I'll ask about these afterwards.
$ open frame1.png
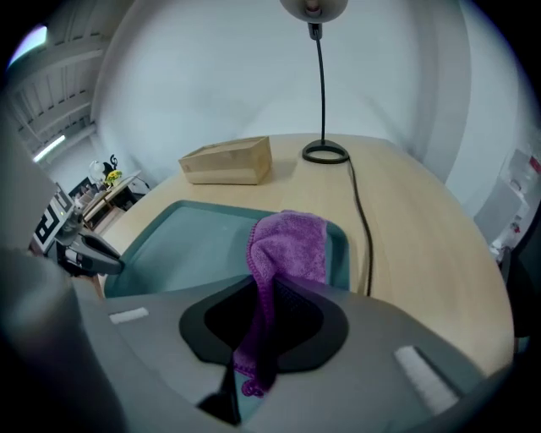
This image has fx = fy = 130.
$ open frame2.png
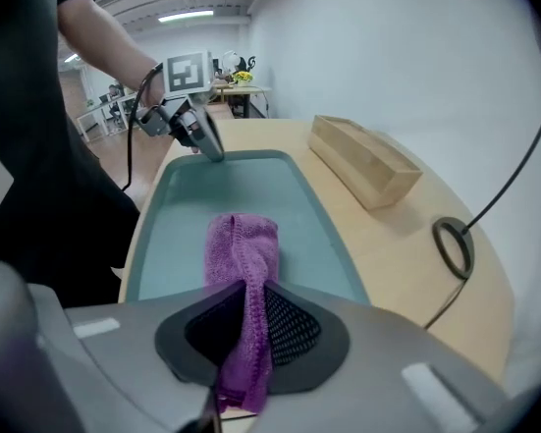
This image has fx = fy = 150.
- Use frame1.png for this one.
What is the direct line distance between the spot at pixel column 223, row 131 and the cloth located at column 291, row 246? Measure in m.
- Estimated: 0.984 metres.
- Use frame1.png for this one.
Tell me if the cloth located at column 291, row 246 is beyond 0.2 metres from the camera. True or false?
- false
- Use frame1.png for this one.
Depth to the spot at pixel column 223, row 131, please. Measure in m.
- I'd estimate 0.793 metres.
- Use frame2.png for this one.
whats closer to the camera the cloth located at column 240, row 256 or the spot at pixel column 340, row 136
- The cloth located at column 240, row 256 is closer.
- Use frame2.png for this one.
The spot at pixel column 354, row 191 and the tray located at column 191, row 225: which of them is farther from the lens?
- I think the spot at pixel column 354, row 191.
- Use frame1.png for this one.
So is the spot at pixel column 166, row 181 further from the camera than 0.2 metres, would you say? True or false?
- true
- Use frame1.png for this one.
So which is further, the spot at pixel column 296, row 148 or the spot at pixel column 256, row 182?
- The spot at pixel column 296, row 148 is further.
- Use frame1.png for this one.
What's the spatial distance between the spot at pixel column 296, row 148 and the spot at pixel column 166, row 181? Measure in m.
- That's roughly 0.533 metres.
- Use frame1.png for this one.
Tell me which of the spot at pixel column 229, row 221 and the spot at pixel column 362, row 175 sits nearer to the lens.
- That's the spot at pixel column 229, row 221.
